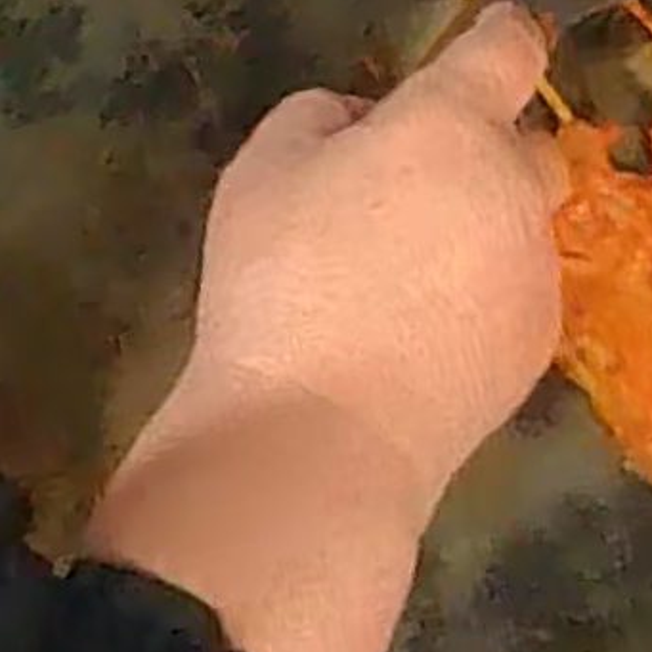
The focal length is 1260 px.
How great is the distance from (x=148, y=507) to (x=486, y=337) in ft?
0.27

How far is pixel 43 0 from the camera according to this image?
1.395 feet

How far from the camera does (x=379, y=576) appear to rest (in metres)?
0.24

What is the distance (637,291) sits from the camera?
14.45 inches

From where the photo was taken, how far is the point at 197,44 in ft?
1.37

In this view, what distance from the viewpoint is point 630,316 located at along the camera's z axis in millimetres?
366

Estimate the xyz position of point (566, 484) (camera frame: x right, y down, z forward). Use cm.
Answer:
(6.9, 4.5, 36.0)

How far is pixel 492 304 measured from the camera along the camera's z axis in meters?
0.27

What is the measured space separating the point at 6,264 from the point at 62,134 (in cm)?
4.5

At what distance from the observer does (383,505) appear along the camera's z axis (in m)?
0.24

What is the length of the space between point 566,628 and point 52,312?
0.18 m

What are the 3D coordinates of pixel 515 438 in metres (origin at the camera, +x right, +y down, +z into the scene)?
(0.055, 0.032, 0.365)

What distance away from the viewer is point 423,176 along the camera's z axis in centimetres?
26.5

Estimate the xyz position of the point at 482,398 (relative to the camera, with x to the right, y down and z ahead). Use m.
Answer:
(0.035, 0.016, 0.282)

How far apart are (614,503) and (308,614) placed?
0.488 ft

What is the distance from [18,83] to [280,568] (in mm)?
241

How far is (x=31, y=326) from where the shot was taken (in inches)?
15.86
